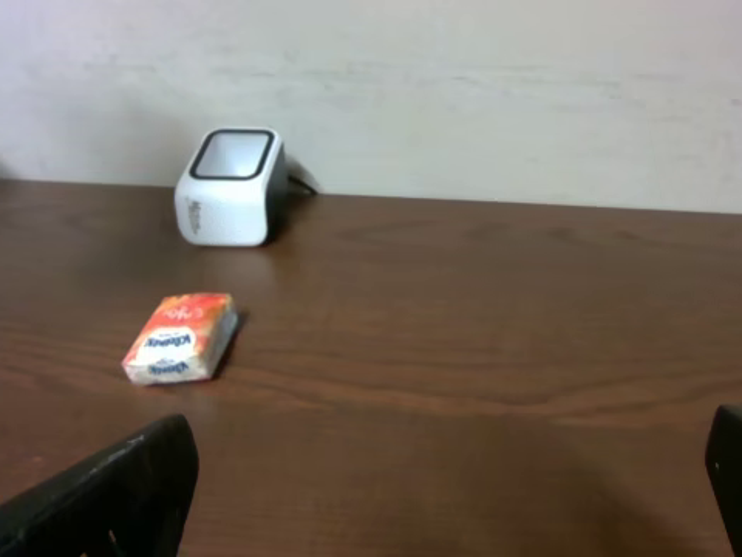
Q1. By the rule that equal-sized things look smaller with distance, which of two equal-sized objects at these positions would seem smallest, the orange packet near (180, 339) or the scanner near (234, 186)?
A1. The scanner

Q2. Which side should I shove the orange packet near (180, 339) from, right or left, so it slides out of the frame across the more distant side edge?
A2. Left

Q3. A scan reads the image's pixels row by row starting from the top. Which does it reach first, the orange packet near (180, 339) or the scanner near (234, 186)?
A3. The scanner

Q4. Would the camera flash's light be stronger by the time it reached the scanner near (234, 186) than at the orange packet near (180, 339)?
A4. No

